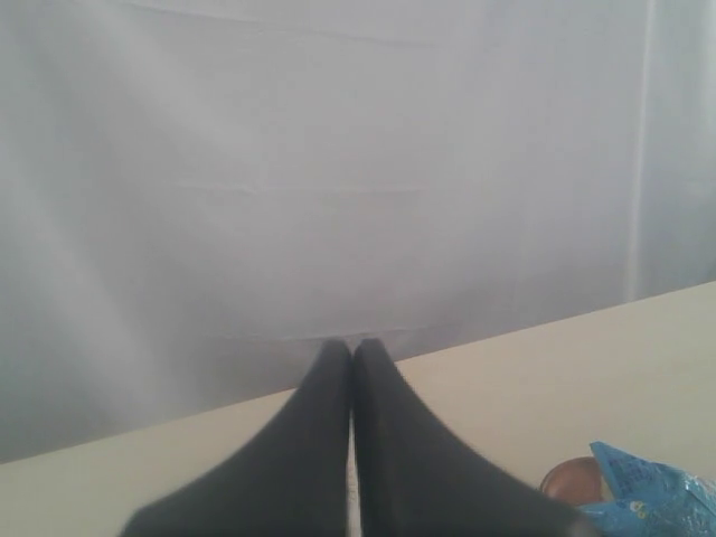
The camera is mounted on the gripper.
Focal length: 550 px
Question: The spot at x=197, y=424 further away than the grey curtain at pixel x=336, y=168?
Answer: no

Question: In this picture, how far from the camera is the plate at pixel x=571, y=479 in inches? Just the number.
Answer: 20.7

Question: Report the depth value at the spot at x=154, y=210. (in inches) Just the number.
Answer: 34.4

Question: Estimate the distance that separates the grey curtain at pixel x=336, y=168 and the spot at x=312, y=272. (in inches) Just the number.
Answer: 7.6

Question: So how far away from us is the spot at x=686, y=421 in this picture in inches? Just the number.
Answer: 24.3

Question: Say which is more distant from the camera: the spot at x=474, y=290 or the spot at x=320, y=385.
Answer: spot at x=474, y=290

